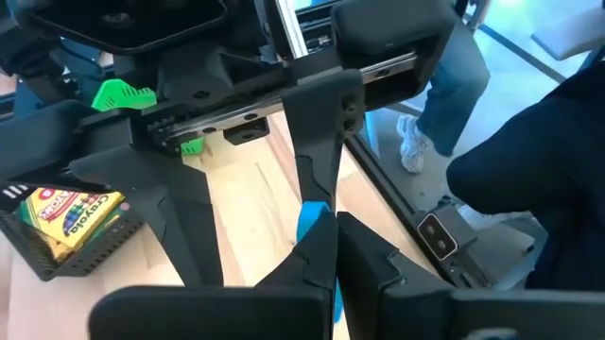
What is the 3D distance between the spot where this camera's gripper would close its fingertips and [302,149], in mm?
31

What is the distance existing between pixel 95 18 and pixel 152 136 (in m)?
0.05

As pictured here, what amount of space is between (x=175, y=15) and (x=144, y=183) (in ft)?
0.21

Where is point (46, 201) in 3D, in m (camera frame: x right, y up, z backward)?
(-0.289, -0.032, -0.338)

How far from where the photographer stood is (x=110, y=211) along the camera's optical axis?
337 mm

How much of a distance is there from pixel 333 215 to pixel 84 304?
1.147 ft

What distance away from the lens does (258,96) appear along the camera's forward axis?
0.449 feet

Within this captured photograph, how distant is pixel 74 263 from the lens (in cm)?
30.6

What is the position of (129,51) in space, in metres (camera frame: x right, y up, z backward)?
(-0.064, 0.044, -0.110)

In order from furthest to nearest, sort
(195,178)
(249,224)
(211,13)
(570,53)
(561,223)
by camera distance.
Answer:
1. (561,223)
2. (570,53)
3. (249,224)
4. (195,178)
5. (211,13)

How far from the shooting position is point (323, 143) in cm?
11.7

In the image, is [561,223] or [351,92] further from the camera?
[561,223]

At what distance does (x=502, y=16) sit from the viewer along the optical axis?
206.5 centimetres

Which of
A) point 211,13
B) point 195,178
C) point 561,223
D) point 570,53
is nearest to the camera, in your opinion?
point 211,13

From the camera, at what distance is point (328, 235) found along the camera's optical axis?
84 mm

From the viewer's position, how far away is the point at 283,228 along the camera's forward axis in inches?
14.29

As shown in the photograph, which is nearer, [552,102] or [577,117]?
[577,117]

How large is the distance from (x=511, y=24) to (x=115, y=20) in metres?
2.57

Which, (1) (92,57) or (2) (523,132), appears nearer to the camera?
(1) (92,57)

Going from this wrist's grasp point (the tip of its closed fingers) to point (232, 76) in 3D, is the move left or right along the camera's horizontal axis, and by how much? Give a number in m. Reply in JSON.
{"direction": "left", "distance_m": 0.041}

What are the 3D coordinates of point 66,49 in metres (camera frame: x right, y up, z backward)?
(-0.375, 0.194, -0.476)

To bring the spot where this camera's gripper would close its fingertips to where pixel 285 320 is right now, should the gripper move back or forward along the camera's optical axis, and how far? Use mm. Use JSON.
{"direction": "back", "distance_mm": 74}

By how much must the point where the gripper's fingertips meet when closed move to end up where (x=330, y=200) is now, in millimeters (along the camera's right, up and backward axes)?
(-1, 9, -7)

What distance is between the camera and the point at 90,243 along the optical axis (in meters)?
0.31

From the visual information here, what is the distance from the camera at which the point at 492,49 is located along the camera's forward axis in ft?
6.08

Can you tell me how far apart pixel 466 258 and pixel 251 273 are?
0.724ft
